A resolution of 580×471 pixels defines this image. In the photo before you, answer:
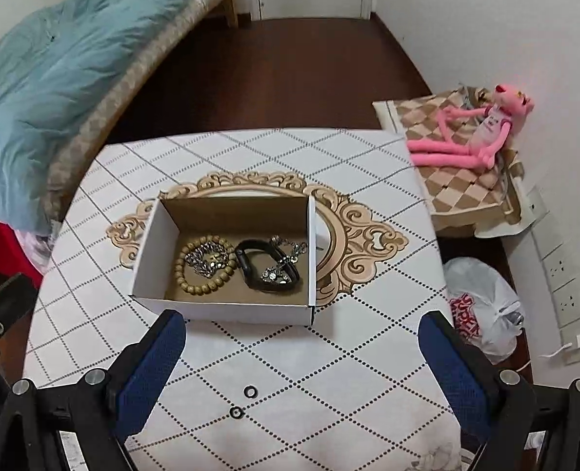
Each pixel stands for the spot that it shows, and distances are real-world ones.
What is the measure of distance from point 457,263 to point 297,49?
1522 mm

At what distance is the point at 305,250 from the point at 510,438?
12.31 inches

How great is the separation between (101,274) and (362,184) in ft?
1.261

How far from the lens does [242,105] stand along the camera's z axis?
1260mm

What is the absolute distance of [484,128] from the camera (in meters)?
0.635

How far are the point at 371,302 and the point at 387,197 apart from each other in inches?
5.95

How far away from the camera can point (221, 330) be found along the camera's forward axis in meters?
0.311

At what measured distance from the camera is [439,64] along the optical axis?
3.320 ft

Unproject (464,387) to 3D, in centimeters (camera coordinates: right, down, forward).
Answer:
(5.1, 4.6, 7.0)

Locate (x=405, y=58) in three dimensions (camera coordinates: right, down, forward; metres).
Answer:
(0.637, -0.992, 1.383)

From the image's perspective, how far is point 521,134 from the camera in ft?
1.946

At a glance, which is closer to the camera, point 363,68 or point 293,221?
point 293,221

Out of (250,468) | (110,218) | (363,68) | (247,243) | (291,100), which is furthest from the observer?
(363,68)

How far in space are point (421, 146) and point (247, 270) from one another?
0.641 meters

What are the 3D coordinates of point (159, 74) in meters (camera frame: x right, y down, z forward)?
(-0.797, -0.966, 1.508)

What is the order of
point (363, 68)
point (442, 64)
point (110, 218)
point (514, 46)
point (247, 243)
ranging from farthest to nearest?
point (363, 68)
point (442, 64)
point (514, 46)
point (110, 218)
point (247, 243)

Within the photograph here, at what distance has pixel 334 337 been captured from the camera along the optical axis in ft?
0.989

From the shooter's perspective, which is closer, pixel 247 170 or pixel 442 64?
pixel 247 170

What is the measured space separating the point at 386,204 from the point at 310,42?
5.613 feet

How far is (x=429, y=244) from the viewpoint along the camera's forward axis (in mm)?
351

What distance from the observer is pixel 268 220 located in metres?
0.347

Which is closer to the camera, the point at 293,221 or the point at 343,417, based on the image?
the point at 343,417

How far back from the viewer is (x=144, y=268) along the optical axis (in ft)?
0.943
